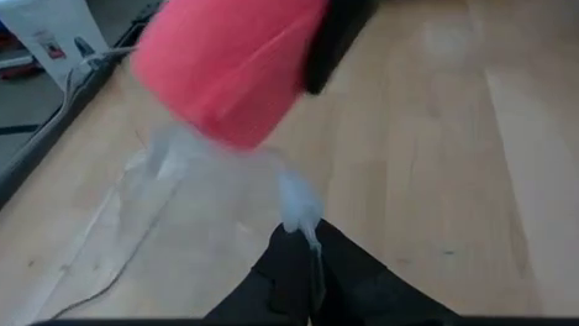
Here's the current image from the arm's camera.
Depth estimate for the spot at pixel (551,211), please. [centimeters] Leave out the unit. 26.5
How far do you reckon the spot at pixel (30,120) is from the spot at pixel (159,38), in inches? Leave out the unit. 99.1
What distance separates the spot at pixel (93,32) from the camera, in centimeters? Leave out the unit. 215.3
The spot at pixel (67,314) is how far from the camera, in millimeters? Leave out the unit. 290
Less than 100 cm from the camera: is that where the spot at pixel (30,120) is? no
